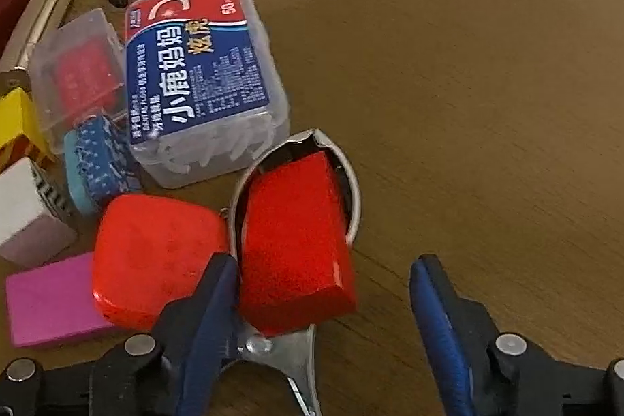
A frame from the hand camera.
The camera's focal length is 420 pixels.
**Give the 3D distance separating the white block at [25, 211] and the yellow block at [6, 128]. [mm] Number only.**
43

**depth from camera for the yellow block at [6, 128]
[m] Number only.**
0.141

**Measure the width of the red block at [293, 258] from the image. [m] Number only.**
0.032

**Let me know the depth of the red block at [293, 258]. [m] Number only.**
0.115

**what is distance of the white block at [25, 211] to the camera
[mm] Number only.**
127

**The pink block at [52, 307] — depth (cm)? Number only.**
12.6

